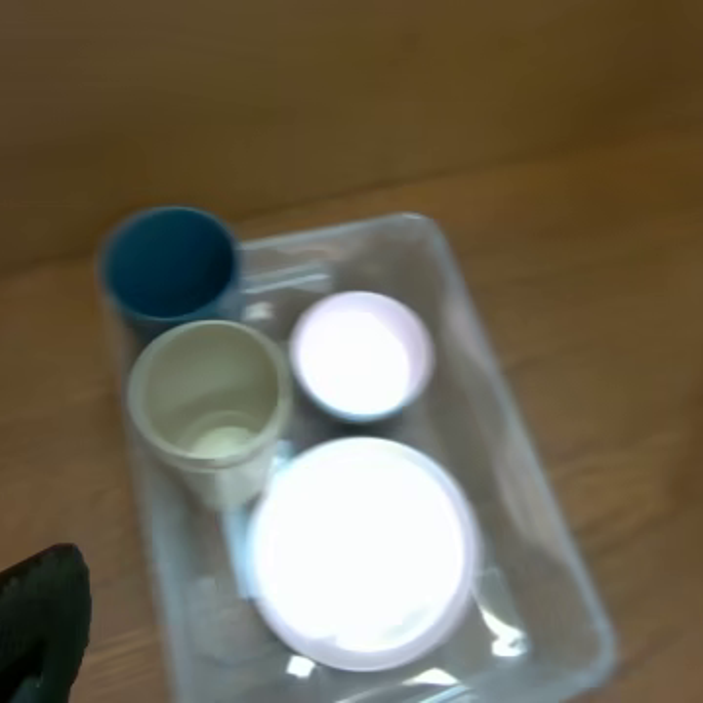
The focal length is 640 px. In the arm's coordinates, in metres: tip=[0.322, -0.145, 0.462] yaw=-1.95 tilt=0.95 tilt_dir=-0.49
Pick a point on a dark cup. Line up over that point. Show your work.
Dark cup: at (170, 260)
Going straight down, the gripper lands at: (309, 665)
Gap right in the picture: about -0.128 m
Gap up in the picture: about 0.265 m
Picture right, in the arm's axes = (cos(yaw), sin(yaw)) = (cos(-1.95), sin(-1.95)) = (-0.370, -0.929)
Picture up, in the arm's axes = (-sin(yaw), cos(yaw)) = (0.929, -0.370)
Move = gap right * picture right + gap up * picture up = -0.128 * (-0.370, -0.929) + 0.265 * (0.929, -0.370) = (0.294, 0.021) m
Goal = tip + move = (0.322, -0.145) + (0.294, 0.021) = (0.616, -0.124) m
Distance to move = sqrt(0.294^2 + 0.021^2) = 0.295 m
Lined up to begin with (within 0.02 m)? 0.295 >= 0.02, so no
